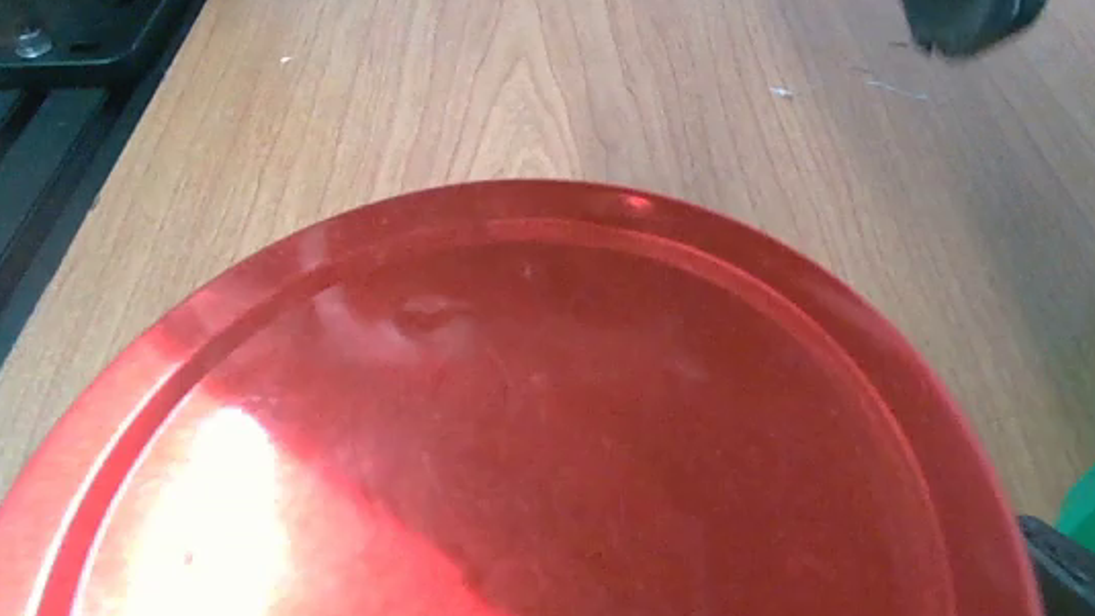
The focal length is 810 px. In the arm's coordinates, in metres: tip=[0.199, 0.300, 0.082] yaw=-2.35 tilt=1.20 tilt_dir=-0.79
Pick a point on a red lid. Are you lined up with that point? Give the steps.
Red lid: at (510, 469)
Where the gripper would land if lowered vertically: (628, 552)
Offset right in the image ≈ -0.011 m
Offset up in the image ≈ -0.008 m (measured in the arm's xy plane; from this camera angle, the point appears above the landing spot)
Image right, in the arm's axes = (cos(yaw), sin(yaw)) = (cos(-2.35), sin(-2.35)) = (-0.703, -0.711)
Image up, in the arm's axes = (-sin(yaw), cos(yaw)) = (0.711, -0.703)
Move = offset right * image right + offset up * image up = -0.011 * (-0.703, -0.711) + (-0.008) * (0.711, -0.703) = (0.002, 0.013) m
Goal = tip + move = (0.199, 0.300) + (0.002, 0.013) = (0.201, 0.313) m
Length of the move = sqrt(0.002^2 + 0.013^2) = 0.013 m
Lined up (within 0.02 m)? 0.013 < 0.02, so yes
